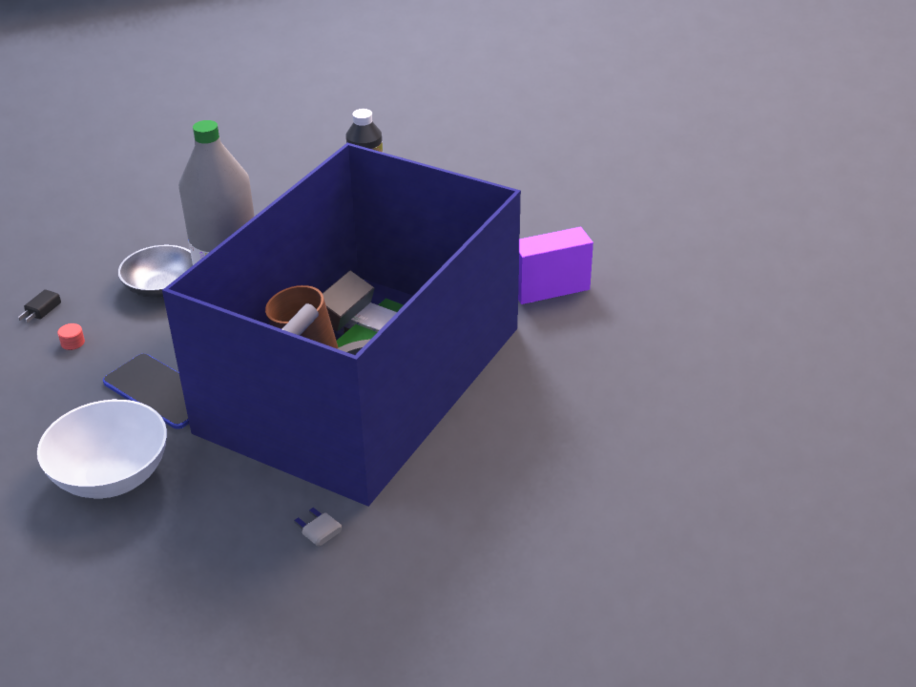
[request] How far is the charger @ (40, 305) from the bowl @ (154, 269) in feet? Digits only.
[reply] 0.6
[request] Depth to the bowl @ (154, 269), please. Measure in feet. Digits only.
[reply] 5.8
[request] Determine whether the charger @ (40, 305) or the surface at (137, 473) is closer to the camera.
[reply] surface at (137, 473)
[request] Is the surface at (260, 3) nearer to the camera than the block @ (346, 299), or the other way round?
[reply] block @ (346, 299)
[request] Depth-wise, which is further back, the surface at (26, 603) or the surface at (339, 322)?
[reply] surface at (339, 322)
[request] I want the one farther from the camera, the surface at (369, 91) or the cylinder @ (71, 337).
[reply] surface at (369, 91)
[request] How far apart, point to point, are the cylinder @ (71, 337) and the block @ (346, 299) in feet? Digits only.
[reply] 1.2
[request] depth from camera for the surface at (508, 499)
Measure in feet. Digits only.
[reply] 4.6
